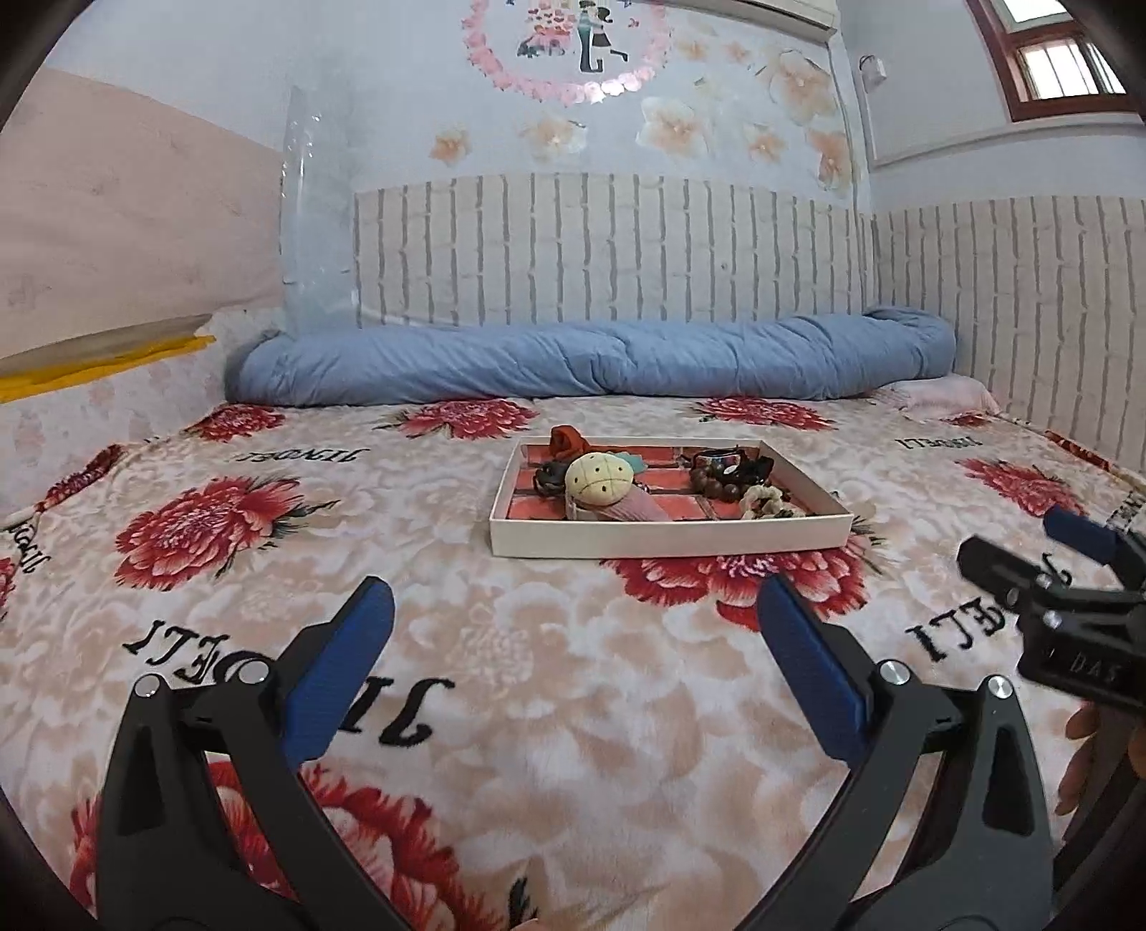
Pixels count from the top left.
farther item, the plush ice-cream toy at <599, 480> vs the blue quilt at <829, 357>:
The blue quilt
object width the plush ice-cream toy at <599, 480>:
59 mm
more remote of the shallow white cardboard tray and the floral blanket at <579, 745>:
The shallow white cardboard tray
